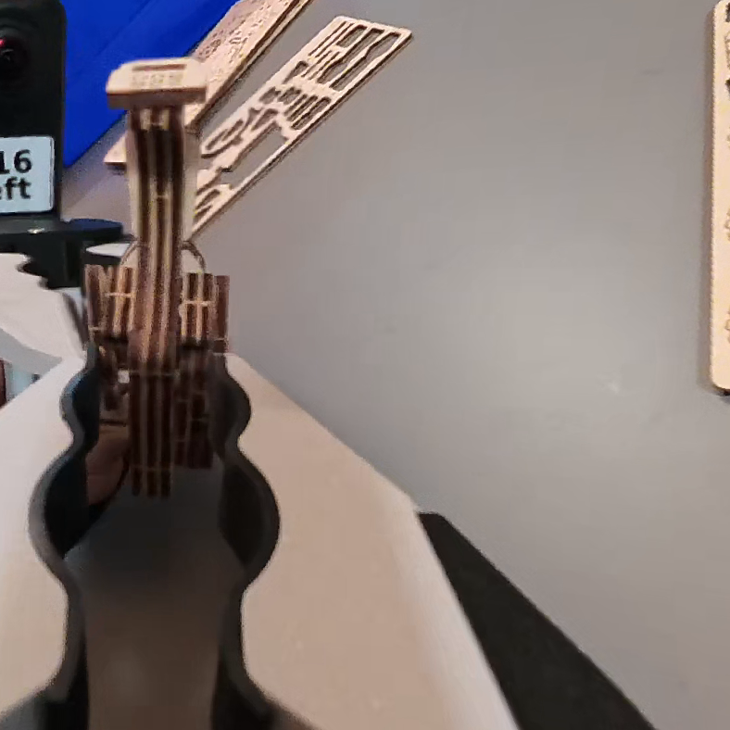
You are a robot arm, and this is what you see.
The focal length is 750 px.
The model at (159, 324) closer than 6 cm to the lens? no
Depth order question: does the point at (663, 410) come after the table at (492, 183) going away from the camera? no
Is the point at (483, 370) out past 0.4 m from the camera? no
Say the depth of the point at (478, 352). Somewhere near 26 cm.
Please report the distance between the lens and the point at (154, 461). 15 cm from the camera.
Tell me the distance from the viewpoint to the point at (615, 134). Somewhere near 30 cm.
